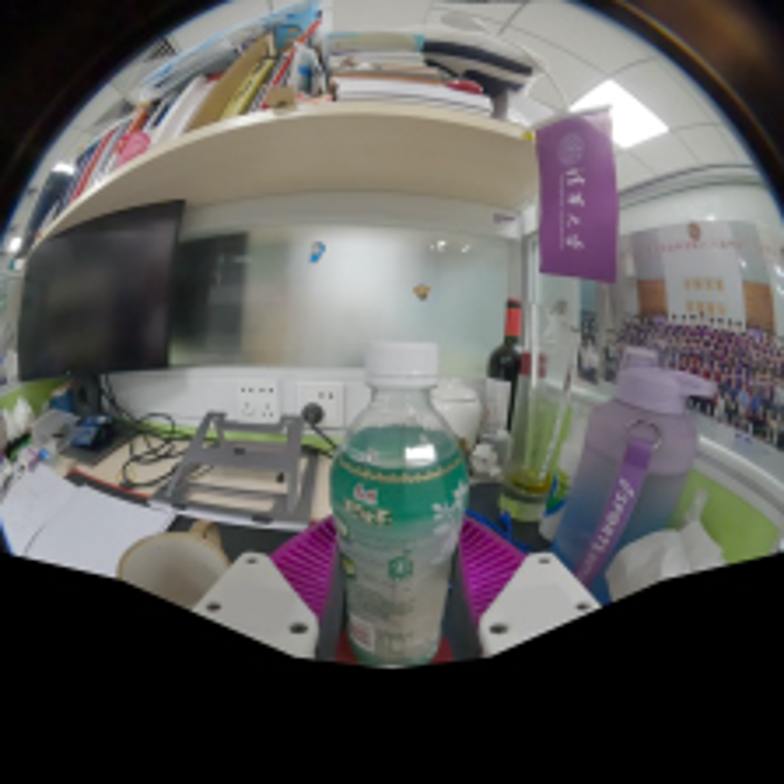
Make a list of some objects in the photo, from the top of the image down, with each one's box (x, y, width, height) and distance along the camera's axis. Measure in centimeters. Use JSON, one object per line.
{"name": "purple pennant flag", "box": [536, 108, 84, 176], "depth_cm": 20.9}
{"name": "dark wine bottle", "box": [486, 298, 36, 132], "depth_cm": 47.4}
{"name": "purple water bottle", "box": [553, 368, 161, 234], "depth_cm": 14.2}
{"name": "gray laptop stand", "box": [150, 413, 168, 112], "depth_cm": 38.9}
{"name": "white ceramic mug", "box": [116, 522, 115, 87], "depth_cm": 14.9}

